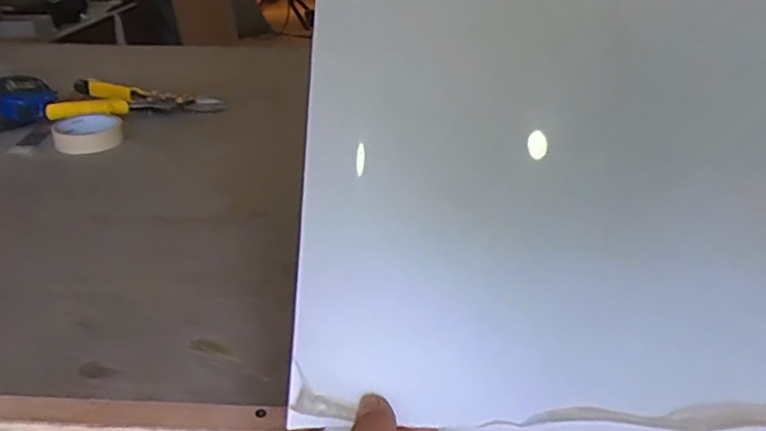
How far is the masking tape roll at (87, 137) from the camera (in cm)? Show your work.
Endpoints: (52, 138), (122, 131)
Real size ≈ 9.6 cm
Size in the image = √((122 − 52)² + (138 − 131)²) = 70 px
Focal length ≈ 630 px
Distance from the camera = focal length × real size ÷ size in the image = 630 × 9.6 ÷ 70 = 86.4 cm
